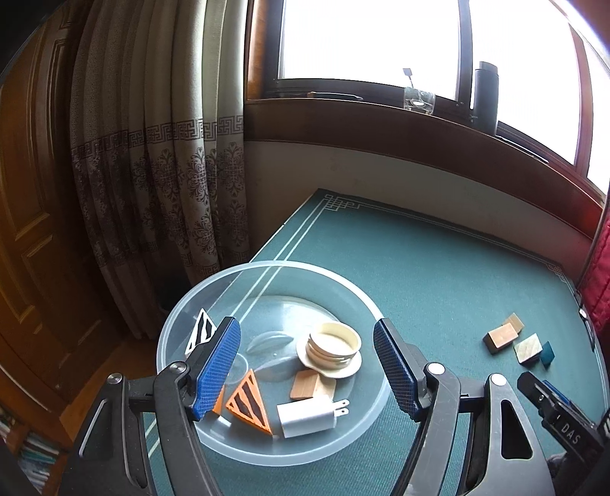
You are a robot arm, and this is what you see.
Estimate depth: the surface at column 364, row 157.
Somewhere near 48.7 cm.

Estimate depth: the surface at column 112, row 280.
Somewhere near 66.4 cm.

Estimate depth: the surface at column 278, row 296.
Somewhere near 29.2 cm.

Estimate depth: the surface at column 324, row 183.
Somewhere near 56.0 cm.

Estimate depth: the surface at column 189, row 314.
Somewhere near 23.1 cm.

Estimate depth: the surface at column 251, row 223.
Somewhere near 70.5 cm.

